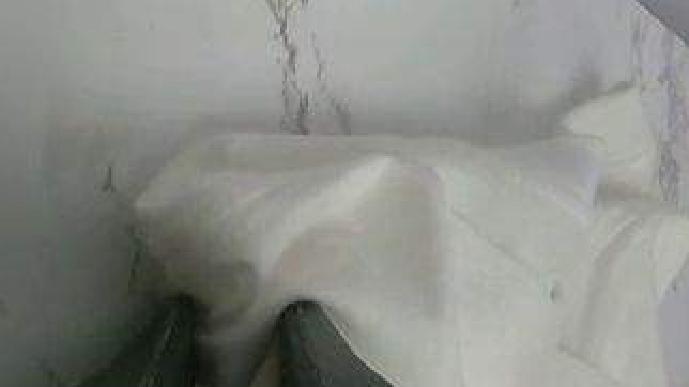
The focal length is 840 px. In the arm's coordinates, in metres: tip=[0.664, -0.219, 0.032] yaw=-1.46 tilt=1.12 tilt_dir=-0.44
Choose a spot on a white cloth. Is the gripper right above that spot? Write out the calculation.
White cloth: pixel (495, 276)
Spot straight below the gripper: (233, 309)
Offset right in the image ≈ 0.099 m
Offset up in the image ≈ -0.001 m
Image right, in the arm's axes = (cos(yaw), sin(yaw)) = (cos(-1.46), sin(-1.46)) = (0.111, -0.994)
Image up, in the arm's axes = (-sin(yaw), cos(yaw)) = (0.994, 0.111)
Move = offset right × image right + offset up × image up = 0.099 × (0.111, -0.994) + (-0.001) × (0.994, 0.111) = (0.010, -0.099) m
Goal = tip + move = (0.664, -0.219) + (0.010, -0.099) = (0.674, -0.318) m
Length of the move = √(0.010² + (-0.099)²) = 0.100 m
Lined up (within 0.02 m)? 0.100 ≥ 0.02, so no
